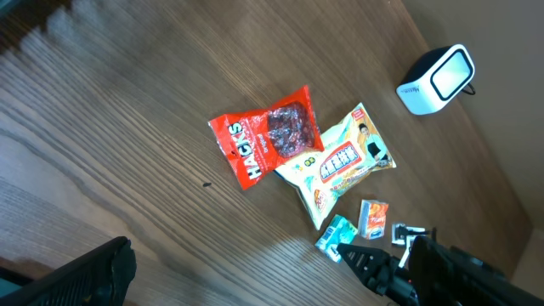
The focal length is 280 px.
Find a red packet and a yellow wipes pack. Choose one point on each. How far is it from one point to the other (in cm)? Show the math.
Red packet: pixel (265, 135), depth ~ 41.0 cm
Yellow wipes pack: pixel (324, 172), depth ~ 47.1 cm
Offset across the image ~ 11.5 cm
Depth offset = 47.1 - 41.0 = 6.1 cm
Total distance = sqrt(offset across the image**2 + depth offset**2) = sqrt(11.5**2 + 6.1**2) = 13.0 cm
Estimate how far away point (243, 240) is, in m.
0.446
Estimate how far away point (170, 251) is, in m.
0.397
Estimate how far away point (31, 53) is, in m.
0.309
